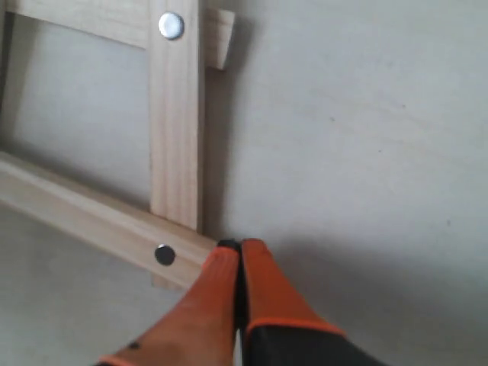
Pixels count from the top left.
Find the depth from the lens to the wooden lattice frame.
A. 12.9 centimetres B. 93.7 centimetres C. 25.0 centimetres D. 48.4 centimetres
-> A
